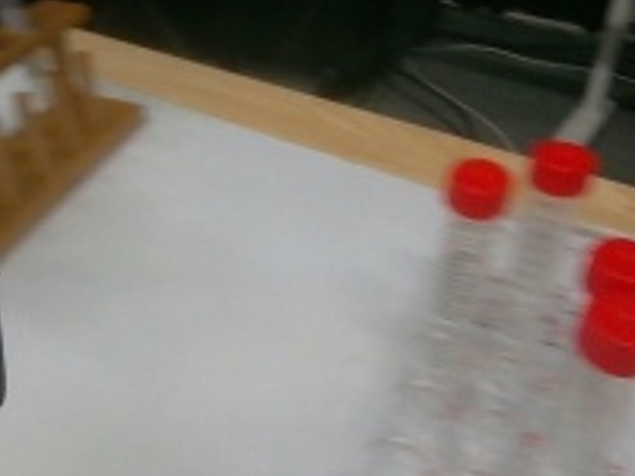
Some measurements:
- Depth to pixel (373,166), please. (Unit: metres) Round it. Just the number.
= 0.49
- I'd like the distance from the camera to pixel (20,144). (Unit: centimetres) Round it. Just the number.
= 44
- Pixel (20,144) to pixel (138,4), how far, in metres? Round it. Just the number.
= 1.28
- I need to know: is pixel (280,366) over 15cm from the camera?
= Yep
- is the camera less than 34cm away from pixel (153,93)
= Nope
